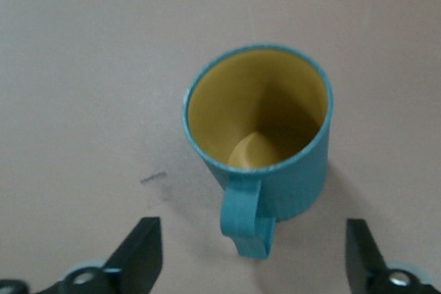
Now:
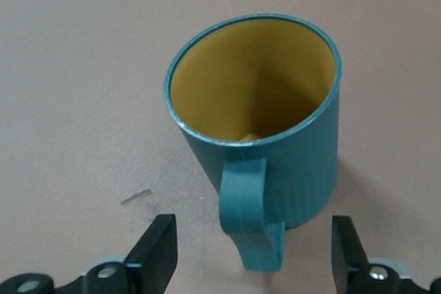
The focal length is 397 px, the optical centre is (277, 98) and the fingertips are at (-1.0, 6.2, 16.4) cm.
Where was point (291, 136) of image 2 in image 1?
[284, 166]
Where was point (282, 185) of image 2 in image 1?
[274, 195]
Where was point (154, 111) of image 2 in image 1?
[174, 98]
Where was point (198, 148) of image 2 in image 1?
[208, 164]
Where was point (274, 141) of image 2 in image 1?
[267, 171]
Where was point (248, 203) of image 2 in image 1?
[243, 216]
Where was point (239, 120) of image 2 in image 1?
[246, 121]
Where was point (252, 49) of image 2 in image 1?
[260, 70]
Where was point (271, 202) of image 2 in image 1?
[264, 204]
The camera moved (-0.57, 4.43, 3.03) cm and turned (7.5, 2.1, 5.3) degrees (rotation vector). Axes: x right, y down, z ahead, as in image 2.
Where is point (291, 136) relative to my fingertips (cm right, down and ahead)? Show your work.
Match in image 1: (284, 166)
Lens distortion: small
Without the rotation = (284, 166) rotated by (-7.5, -2.1, -5.3) degrees = (278, 221)
Parallax in y = 221 - 136 = 85 px
Pixels from centre = 221 - 98 = 123 px
Depth = (focal length * move down - pixels from centre * move ahead) / parallax = (397 * 4.43 - 123 * 3.03) / 85 = (1758.71 - 372.69) / 85 = 1386.02 / 85 = 16.3 cm
Right of the camera = (x - centre x) * depth / focal length = (291 - 277) * 16.3 / 397 = 0.6 cm
Down from the camera = (y - centre y) * depth / focal length = (136 - 98) * 16.3 / 397 = 1.6 cm
Offset = (right, down, depth) - fingertips = (0.6, 1.6, 16.3) - (-1.0, 6.2, 16.4) = (1.6, -4.6, -0.1) cm
Would the fingertips close on that exact spot? no
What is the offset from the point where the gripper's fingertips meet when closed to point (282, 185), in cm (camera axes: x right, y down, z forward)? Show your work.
Match in image 1: (274, 195)
Lens distortion: small
Without the rotation = (274, 195) rotated by (-7.5, -2.1, -5.3) degrees = (271, 253)
Parallax in y = 253 - 185 = 68 px
Pixels from centre = 253 - 98 = 155 px
Depth = (focal length * move down - pixels from centre * move ahead) / parallax = (397 * 4.43 - 155 * 3.03) / 68 = (1758.71 - 469.65) / 68 = 1289.06 / 68 = 19.0 cm
Right of the camera = (x - centre x) * depth / focal length = (282 - 277) * 19.0 / 397 = 0.2 cm
Down from the camera = (y - centre y) * depth / focal length = (185 - 98) * 19.0 / 397 = 4.2 cm
Offset = (right, down, depth) - fingertips = (0.2, 4.2, 19.0) - (-1.0, 6.2, 16.4) = (1.2, -2.0, 2.6) cm
Would the fingertips close on that exact spot? no
